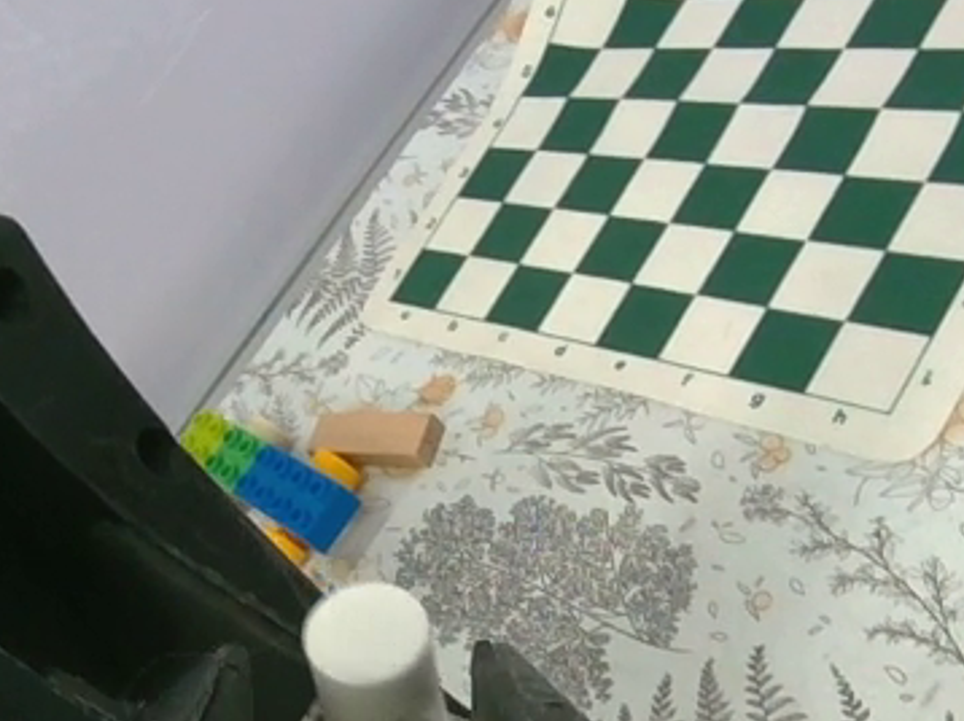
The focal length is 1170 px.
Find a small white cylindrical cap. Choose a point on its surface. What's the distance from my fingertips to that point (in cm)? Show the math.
Where the fingertips would meet: at (357, 673), depth ~ 14.9 cm
Small white cylindrical cap: at (372, 663), depth ~ 13.7 cm
Forward = object depth - fingertip depth = 13.7 - 14.9 = -1.2 cm
Right of the fingertips ~ 0.2 cm
Down from the fingertips ~ -0.3 cm
Straight-line distance = sqrt(forward**2 + right**2 + down**2) = sqrt((-1.2)**2 + 0.2**2 + (-0.3)**2) = 1.3 cm
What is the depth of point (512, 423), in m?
0.566
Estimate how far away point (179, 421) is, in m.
0.799
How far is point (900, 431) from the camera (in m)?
0.449
